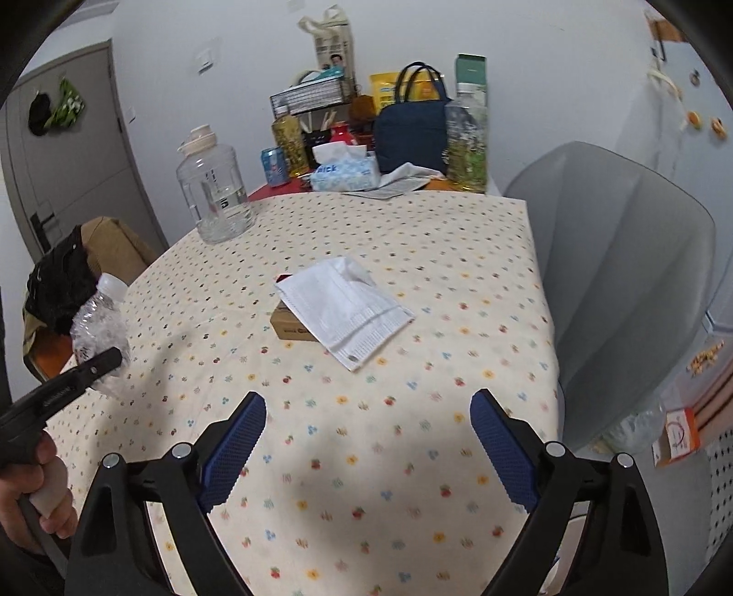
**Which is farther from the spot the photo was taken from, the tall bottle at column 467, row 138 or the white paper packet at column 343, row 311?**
the tall bottle

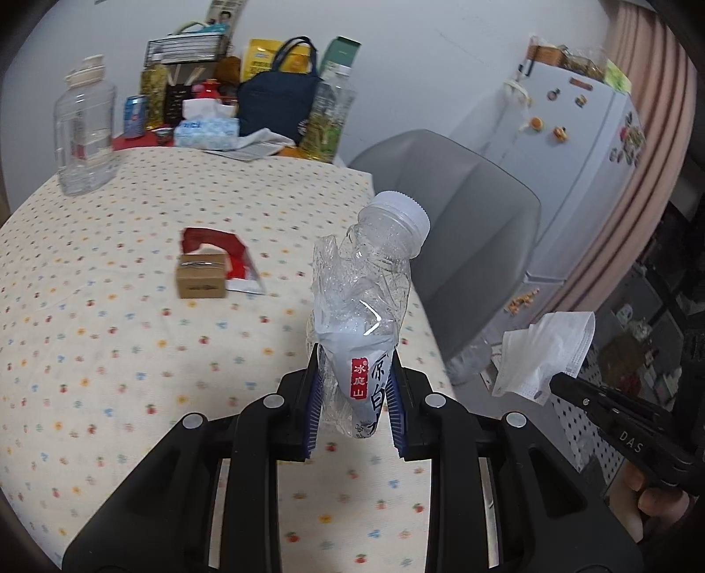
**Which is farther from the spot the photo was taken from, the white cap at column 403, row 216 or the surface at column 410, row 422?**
the white cap at column 403, row 216

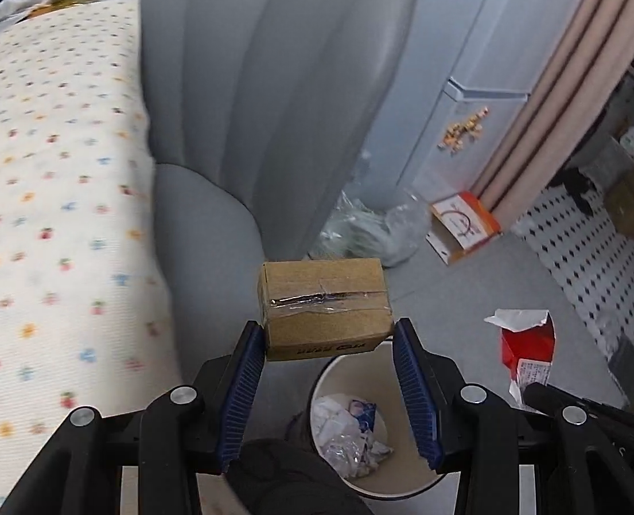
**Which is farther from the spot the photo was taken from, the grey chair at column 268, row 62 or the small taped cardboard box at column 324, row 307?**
the grey chair

